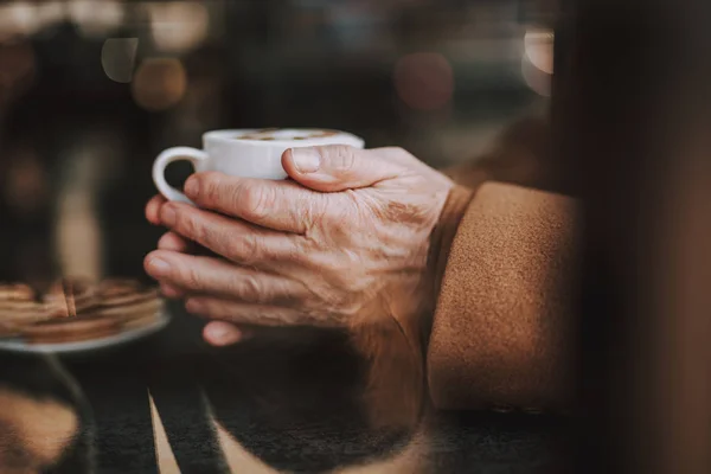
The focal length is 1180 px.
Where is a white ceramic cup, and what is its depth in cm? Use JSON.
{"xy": [243, 154], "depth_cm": 67.3}
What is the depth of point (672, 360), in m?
0.58
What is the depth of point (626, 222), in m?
0.59
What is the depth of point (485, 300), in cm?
64.8
